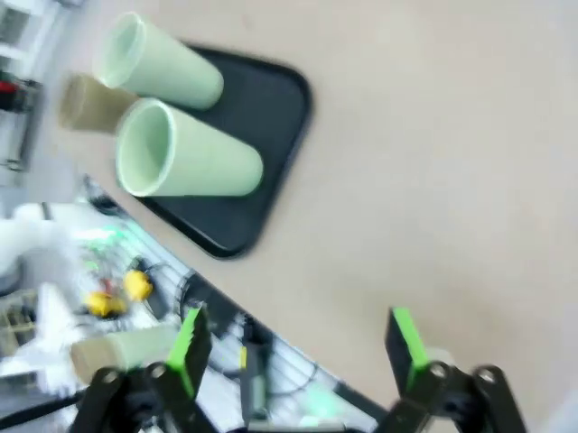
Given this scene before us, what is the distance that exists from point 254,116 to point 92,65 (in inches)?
20.33

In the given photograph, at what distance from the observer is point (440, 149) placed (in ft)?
1.018

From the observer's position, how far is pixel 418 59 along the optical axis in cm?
31.4

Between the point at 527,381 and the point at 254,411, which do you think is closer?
the point at 527,381

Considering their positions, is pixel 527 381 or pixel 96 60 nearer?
pixel 527 381

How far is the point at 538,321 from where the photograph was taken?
0.260m

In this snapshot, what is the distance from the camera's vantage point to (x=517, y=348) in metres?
0.269

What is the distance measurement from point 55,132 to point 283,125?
27.42 inches

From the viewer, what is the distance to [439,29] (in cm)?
30.1

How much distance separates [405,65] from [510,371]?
35.8 centimetres

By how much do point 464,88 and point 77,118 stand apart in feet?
1.536

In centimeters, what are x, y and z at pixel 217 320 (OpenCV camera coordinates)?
(-14.4, 18.5, 60.9)

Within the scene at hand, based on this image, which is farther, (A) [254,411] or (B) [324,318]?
(A) [254,411]

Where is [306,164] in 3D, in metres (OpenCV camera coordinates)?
(0.018, -0.072, 0.376)

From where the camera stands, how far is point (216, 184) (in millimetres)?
337

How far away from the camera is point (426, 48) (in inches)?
12.18

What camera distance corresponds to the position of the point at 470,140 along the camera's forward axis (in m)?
0.295
